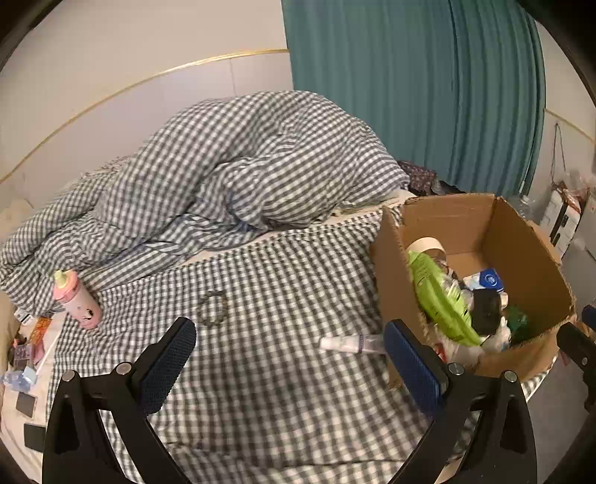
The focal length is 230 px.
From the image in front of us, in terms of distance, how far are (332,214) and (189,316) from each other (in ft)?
1.421

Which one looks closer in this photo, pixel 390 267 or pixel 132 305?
pixel 390 267

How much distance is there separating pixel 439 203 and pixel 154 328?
0.591 m

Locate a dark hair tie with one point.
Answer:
(214, 307)

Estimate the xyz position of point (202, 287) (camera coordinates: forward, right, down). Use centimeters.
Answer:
(45.9, -18.4, 6.9)

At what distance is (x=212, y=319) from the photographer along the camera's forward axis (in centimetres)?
39.4

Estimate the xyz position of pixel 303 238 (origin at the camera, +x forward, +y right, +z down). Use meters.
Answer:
(0.514, 0.030, -0.036)

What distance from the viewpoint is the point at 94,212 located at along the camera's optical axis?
0.417 m

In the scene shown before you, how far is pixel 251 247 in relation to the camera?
1.731 ft

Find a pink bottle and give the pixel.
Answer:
[76, 300]

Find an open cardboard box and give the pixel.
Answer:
(529,238)

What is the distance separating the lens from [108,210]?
383mm

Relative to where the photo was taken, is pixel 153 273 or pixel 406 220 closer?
pixel 406 220

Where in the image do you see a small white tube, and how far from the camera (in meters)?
[350, 343], 0.316 meters

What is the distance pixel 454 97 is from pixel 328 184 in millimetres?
2065

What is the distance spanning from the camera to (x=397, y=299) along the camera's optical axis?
0.274 metres

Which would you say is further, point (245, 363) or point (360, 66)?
point (360, 66)

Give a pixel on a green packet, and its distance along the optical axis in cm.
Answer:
(440,294), 18.7 cm

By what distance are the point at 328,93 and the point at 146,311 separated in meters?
1.494

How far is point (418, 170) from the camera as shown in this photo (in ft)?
5.480

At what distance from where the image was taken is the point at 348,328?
13.63 inches

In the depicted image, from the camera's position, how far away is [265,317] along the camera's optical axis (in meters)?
0.388

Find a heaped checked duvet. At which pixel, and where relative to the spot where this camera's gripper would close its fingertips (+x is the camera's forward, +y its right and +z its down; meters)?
(224,175), offset (0.316, -0.137, -0.200)
